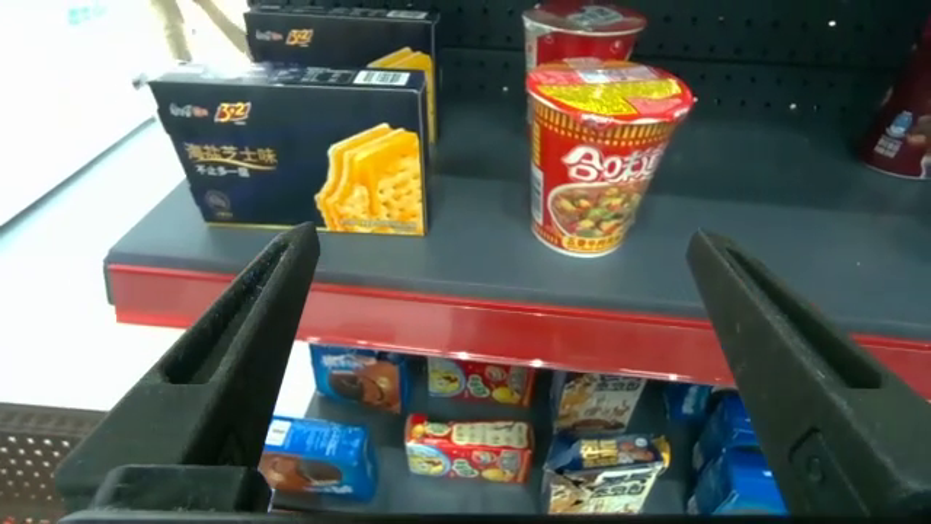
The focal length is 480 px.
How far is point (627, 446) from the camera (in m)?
0.48
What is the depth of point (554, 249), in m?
0.31
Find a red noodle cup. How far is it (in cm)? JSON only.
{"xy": [608, 108], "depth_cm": 24.1}
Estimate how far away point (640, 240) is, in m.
0.32
